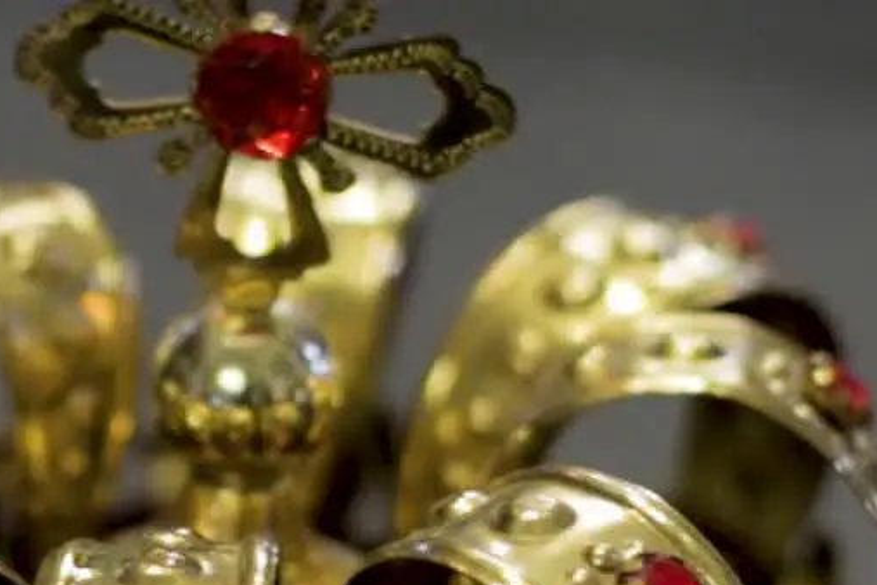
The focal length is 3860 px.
[request] I need the width of the red gemstone at [263, 94]. A rough figure will do.
[reply] My estimate is 15 mm.
